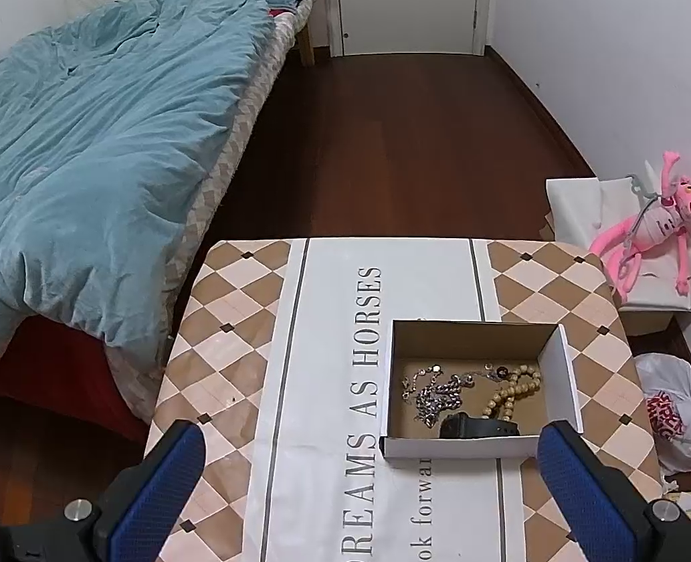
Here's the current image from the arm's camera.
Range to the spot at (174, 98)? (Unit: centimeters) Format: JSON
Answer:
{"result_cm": 69.3}
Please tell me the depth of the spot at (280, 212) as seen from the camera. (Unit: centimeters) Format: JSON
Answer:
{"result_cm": 132.7}
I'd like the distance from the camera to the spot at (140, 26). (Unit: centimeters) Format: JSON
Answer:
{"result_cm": 137.3}
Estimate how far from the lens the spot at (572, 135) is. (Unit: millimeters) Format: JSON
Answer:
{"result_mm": 1363}
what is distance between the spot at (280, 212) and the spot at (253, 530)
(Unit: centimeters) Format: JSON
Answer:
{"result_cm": 110.0}
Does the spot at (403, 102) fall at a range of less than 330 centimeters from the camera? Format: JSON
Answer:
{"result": true}
